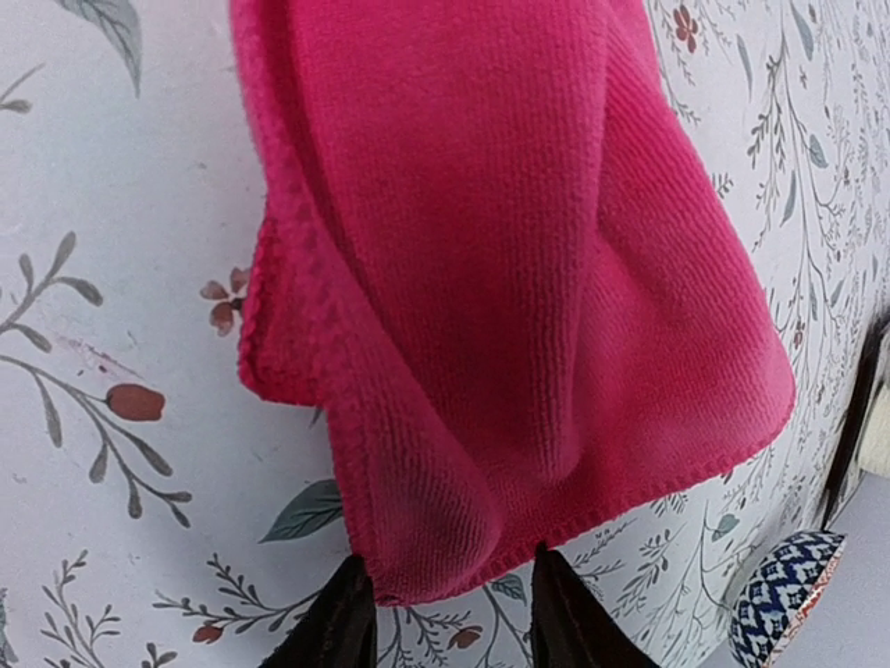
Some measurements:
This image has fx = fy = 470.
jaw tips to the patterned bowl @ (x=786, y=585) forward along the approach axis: 0.054 meters
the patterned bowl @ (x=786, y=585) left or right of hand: right
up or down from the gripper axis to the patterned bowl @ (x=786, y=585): down
